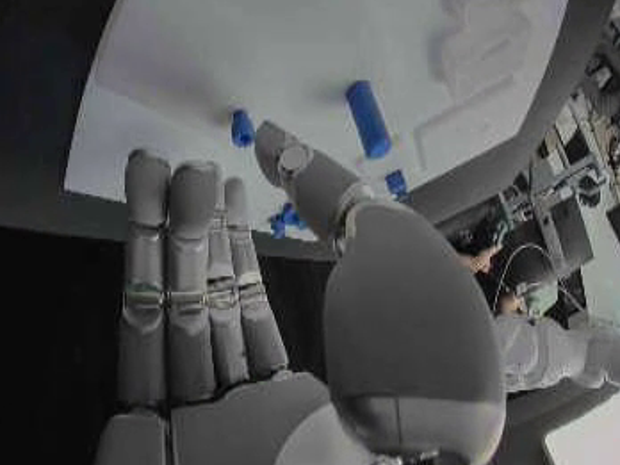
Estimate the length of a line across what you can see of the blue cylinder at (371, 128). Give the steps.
Actual size ~ 4.3 cm
Edge pixels: (356, 82), (380, 155)
Size in pixels = sqrt((380 - 356)**2 + (155 - 82)**2) = 77 px
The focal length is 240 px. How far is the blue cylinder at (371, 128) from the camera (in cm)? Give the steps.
Depth = focal length * actual size / size in pixels = 240 * 4.3 / 77 = 13.4 cm
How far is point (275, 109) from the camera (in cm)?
15.4
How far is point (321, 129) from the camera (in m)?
0.184
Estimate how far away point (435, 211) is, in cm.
54.2
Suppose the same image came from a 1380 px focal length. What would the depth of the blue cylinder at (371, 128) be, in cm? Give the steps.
Depth = focal length * actual size / size in pixels = 1380 * 4.3 / 77 = 77.1 cm
